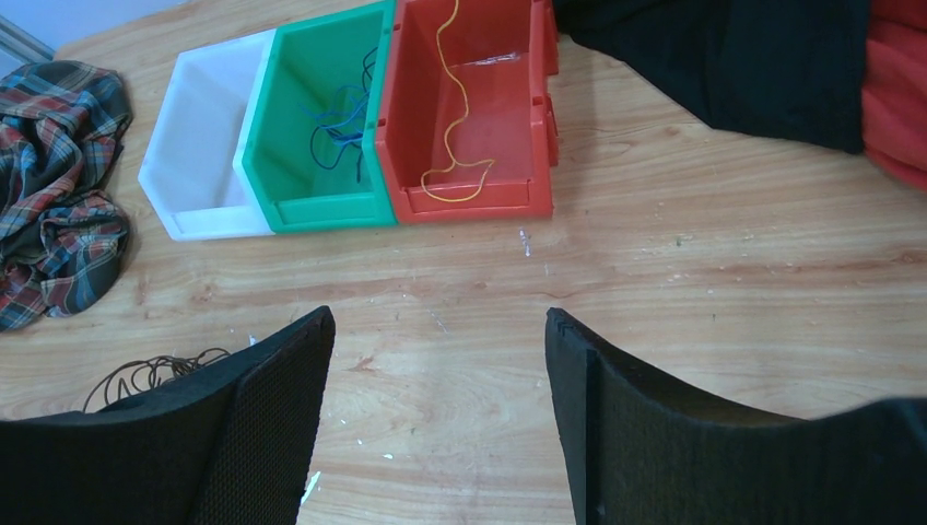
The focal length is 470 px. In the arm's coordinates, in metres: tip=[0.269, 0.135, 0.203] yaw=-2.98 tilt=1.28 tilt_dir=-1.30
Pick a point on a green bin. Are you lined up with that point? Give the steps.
Green bin: pixel (328, 210)
Spot straight below the gripper: (547, 391)
Error right in the image ≈ -0.158 m
Error up in the image ≈ 0.143 m
Image right, in the arm's axes = (cos(yaw), sin(yaw)) = (cos(-2.98), sin(-2.98)) = (-0.987, -0.161)
Image up, in the arm's axes = (-sin(yaw), cos(yaw)) = (0.161, -0.987)
Move = error right * image right + error up * image up = -0.158 * (-0.987, -0.161) + 0.143 * (0.161, -0.987) = (0.179, -0.116) m
Target = tip + move = (0.269, 0.135) + (0.179, -0.116) = (0.448, 0.019) m
Length of the move = sqrt(0.179^2 + (-0.116)^2) = 0.213 m
Lined up (within 0.02 m)? 0.213 >= 0.02, so no
